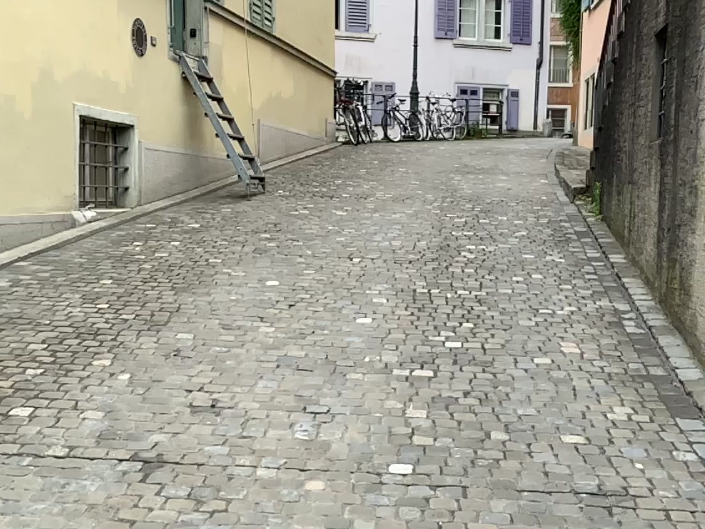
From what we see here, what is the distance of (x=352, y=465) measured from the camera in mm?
4022

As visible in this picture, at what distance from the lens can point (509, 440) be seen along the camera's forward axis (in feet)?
14.3

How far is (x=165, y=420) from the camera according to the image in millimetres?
4427

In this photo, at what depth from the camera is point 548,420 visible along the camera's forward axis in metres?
4.61

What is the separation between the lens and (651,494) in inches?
152

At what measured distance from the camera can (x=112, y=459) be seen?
4.01 meters

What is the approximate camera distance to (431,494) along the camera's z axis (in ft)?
12.4

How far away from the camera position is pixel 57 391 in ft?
15.5
